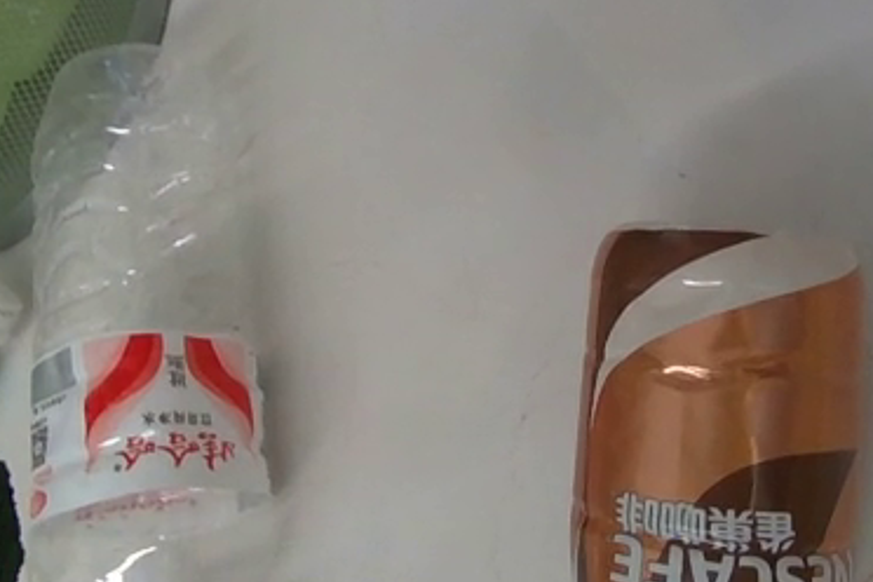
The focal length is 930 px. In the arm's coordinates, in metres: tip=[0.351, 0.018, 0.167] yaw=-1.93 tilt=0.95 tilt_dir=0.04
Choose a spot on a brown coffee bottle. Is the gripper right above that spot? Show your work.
Brown coffee bottle: at (726, 489)
Where the gripper would land: (706, 532)
Gap right in the picture ≈ 0.004 m
Gap up in the picture ≈ 0.008 m
Picture right, in the arm's axes = (cos(yaw), sin(yaw)) = (cos(-1.93), sin(-1.93)) = (-0.352, -0.936)
Picture up, in the arm's axes = (-sin(yaw), cos(yaw)) = (0.936, -0.352)
Move = gap right · picture right + gap up · picture up = 0.004 · (-0.352, -0.936) + 0.008 · (0.936, -0.352) = (0.006, -0.007) m
Target = tip + move = (0.351, 0.018) + (0.006, -0.007) = (0.357, 0.011) m
Length of the move = √(0.006² + (-0.007)²) = 0.009 m
Lined up (within 0.02 m)? 0.009 < 0.02, so yes
